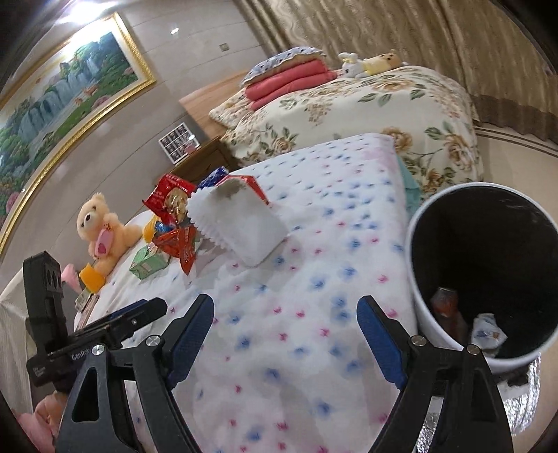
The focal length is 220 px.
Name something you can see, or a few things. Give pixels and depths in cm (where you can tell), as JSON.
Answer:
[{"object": "crumpled white scrap", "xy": [488, 328]}, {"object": "floral cover", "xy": [349, 105], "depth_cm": 70.0}, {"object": "brown bottle", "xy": [448, 310], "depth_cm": 22.0}, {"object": "white bin", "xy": [419, 314], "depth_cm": 12.8}]

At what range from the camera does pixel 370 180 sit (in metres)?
0.222

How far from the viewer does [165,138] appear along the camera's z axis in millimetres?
1281

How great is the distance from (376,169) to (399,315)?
17.8 centimetres

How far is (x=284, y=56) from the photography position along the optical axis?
38.08 inches

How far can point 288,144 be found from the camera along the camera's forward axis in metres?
1.032

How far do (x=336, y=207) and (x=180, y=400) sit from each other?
240mm

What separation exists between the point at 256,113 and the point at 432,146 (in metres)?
1.032

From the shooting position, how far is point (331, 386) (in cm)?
10.3

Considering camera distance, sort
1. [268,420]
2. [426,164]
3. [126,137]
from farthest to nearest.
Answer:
[126,137] → [426,164] → [268,420]

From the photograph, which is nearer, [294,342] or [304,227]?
[294,342]

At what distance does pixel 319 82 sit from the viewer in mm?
1021

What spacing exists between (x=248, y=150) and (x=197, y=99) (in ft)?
2.359

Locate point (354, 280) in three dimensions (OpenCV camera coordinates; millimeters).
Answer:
(53, 31, 152)

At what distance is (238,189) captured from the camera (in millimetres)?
192

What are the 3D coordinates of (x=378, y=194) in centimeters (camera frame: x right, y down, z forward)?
(9.8, -4.6, 20.2)

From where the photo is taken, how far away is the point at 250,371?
132 mm

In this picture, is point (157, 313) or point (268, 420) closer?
point (268, 420)
